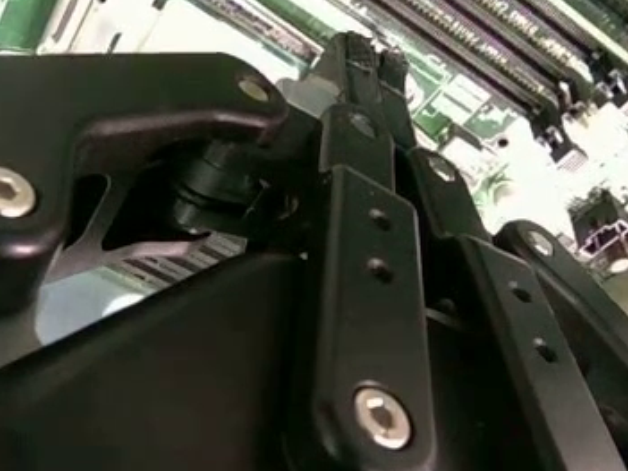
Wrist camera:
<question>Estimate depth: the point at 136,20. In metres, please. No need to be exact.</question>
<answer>Approximately 0.18 m</answer>
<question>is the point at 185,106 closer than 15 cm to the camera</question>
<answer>Yep</answer>
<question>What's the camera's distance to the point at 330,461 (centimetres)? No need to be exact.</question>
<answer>Approximately 7 cm</answer>
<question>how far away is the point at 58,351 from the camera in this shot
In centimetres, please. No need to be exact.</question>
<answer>Approximately 7 cm</answer>
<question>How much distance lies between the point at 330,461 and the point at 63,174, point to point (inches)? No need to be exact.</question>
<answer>Approximately 2 in</answer>
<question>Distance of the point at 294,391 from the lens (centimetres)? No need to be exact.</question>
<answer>Approximately 7 cm</answer>
